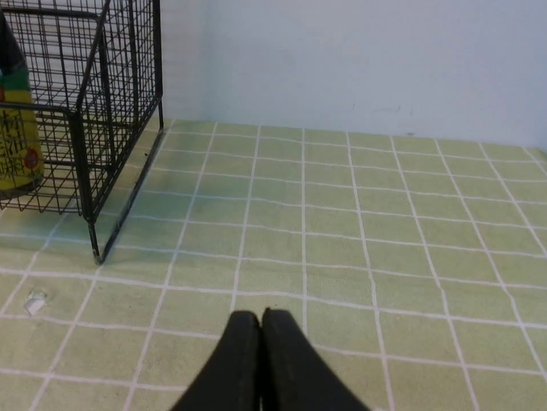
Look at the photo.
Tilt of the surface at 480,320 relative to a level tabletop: 0°
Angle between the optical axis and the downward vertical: 56°
